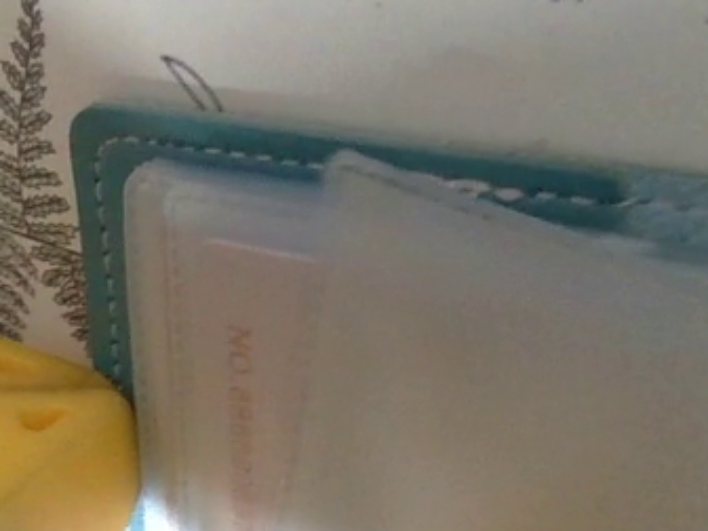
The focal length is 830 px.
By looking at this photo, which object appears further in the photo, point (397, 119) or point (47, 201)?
point (47, 201)

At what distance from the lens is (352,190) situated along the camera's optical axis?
0.08 metres

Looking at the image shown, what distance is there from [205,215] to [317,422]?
0.084 feet

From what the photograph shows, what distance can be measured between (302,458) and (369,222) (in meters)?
0.03

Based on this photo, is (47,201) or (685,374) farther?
(47,201)

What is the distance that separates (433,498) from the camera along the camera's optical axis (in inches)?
3.39

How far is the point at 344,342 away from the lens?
85mm

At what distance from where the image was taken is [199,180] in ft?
0.28

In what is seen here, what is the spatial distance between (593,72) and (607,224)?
13mm

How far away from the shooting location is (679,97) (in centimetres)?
7.0

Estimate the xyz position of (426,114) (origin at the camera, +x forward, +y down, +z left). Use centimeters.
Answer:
(7.8, -1.4, -0.6)

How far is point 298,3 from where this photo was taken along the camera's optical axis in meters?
0.08

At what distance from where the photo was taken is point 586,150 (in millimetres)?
74

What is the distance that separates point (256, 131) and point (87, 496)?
4.4 centimetres

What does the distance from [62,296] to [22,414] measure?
22 mm

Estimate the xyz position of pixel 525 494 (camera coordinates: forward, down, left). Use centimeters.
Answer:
(8.1, 2.3, -1.7)

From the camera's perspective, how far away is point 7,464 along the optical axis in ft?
0.25

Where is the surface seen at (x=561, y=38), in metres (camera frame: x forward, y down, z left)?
(0.072, -0.019, -0.017)

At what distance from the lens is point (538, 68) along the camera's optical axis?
0.241 feet
